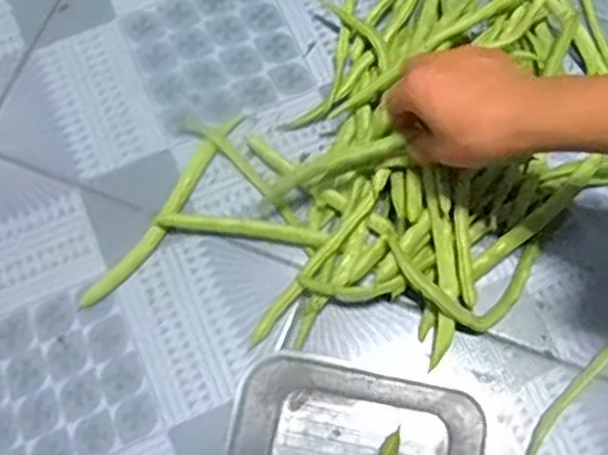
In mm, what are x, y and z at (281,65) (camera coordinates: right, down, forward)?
(-18, -139, 637)

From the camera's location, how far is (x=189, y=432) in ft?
1.819

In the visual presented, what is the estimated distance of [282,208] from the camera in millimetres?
597

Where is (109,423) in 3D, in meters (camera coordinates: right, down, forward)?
(-0.144, 0.148, 0.561)

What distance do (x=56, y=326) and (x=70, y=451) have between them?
0.096 meters

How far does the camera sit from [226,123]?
2.004 ft

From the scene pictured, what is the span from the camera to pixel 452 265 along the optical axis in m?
0.532

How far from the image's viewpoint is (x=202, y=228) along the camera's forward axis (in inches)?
22.75

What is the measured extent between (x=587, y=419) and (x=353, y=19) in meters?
0.369

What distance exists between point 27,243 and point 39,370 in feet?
0.345

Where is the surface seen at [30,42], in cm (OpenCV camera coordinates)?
(-23.4, -16.0, 66.3)

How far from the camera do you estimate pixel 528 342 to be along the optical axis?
549 millimetres

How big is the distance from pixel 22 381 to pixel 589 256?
0.450 meters

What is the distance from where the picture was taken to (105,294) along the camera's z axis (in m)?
0.589

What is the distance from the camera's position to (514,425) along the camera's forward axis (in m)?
0.534

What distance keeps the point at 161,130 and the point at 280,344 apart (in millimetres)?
210

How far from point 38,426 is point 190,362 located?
4.71 inches

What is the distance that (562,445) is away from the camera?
52.7cm
